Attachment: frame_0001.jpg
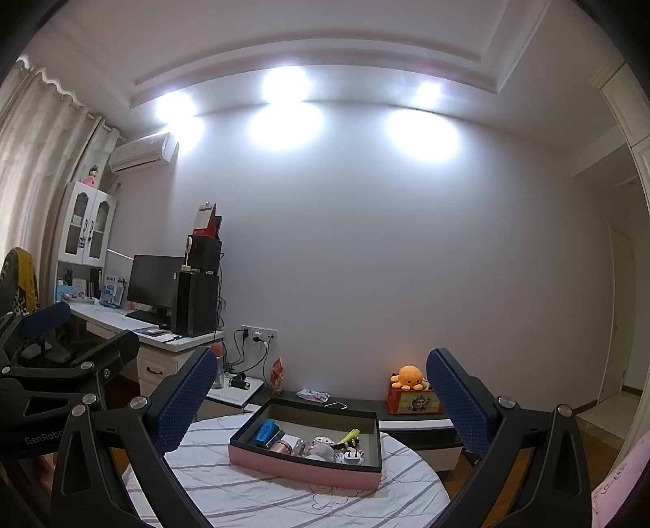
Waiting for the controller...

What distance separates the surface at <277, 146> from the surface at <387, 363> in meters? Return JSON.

{"answer_m": 1.67}

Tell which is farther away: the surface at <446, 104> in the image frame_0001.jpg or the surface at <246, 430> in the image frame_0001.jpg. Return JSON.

{"answer": "surface at <446, 104> in the image frame_0001.jpg"}

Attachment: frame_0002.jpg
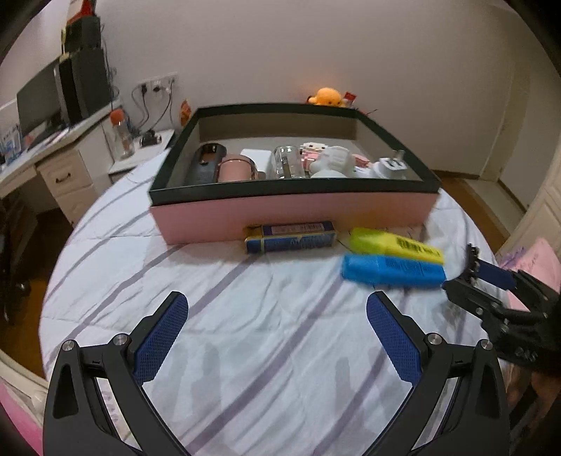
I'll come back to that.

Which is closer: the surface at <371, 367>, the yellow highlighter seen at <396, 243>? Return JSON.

{"answer": "surface at <371, 367>"}

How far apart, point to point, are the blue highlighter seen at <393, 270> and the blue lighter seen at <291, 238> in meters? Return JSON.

{"answer_m": 0.09}

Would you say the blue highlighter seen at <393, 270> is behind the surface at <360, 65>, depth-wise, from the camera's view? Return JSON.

{"answer": false}

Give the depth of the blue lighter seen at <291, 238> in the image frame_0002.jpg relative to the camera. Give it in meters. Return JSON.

{"answer_m": 0.17}

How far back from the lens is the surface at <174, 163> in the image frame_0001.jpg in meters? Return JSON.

{"answer_m": 1.73}

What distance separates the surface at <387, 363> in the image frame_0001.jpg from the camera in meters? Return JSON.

{"answer_m": 1.46}

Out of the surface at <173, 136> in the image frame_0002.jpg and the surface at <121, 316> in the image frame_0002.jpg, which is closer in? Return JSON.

{"answer": "surface at <121, 316> in the image frame_0002.jpg"}

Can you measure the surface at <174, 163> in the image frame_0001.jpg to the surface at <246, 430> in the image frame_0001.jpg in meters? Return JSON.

{"answer_m": 2.15}

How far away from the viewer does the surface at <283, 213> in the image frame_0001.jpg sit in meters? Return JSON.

{"answer_m": 1.59}

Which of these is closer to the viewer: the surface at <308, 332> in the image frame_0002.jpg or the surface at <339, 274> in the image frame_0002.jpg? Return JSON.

{"answer": "surface at <308, 332> in the image frame_0002.jpg"}

